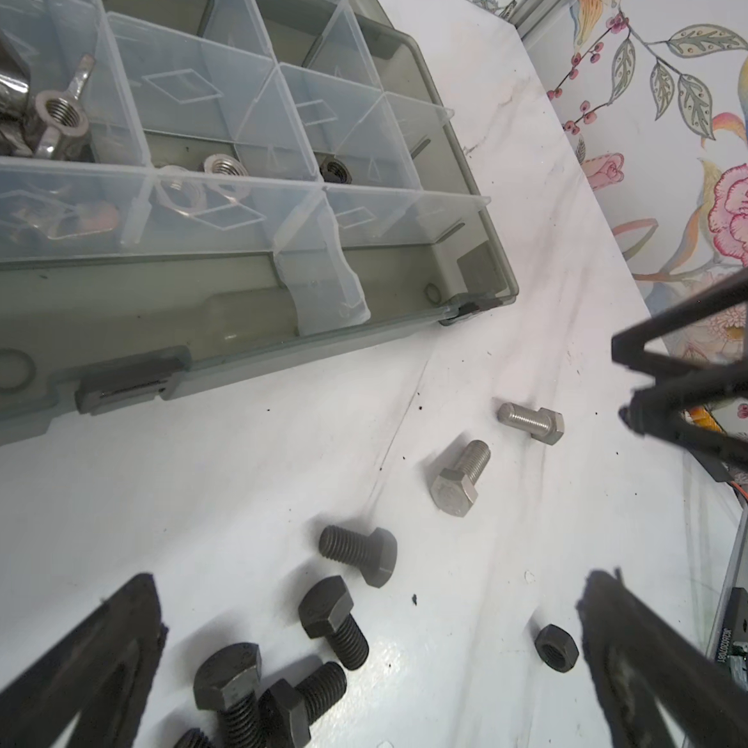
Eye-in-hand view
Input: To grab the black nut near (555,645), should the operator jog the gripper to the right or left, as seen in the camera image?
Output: right
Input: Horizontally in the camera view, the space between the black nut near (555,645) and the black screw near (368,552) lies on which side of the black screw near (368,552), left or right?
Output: right
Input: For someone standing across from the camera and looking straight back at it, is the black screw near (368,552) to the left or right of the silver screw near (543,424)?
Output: right
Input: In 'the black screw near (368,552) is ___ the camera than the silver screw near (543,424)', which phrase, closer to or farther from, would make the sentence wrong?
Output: farther from
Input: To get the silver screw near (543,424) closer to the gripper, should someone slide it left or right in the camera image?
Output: left
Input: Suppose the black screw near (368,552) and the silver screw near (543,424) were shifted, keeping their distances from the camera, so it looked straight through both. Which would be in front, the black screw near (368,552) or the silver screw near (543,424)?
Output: the black screw
